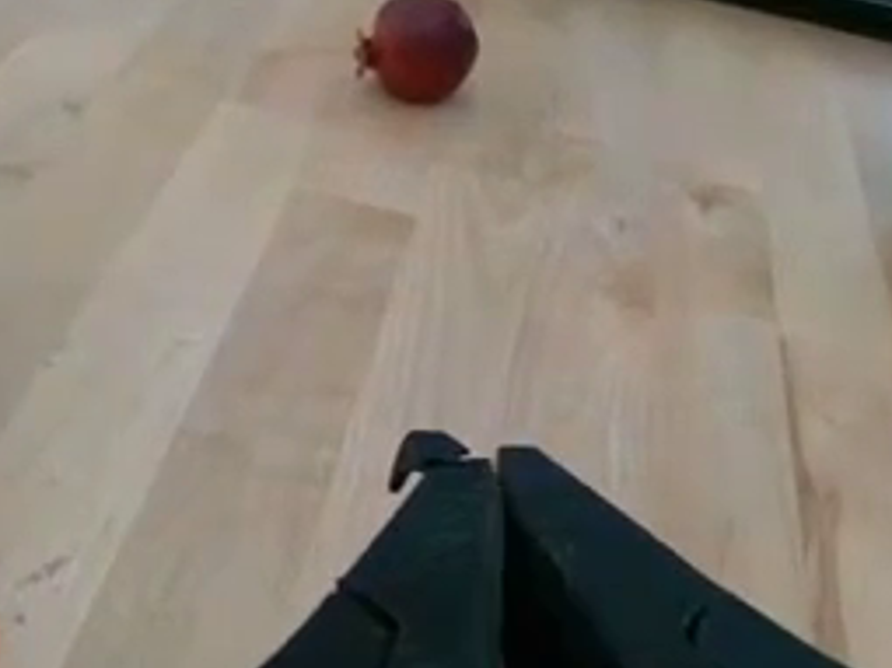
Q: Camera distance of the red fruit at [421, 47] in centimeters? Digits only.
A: 48.7
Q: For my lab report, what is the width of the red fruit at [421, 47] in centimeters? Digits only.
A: 4.7
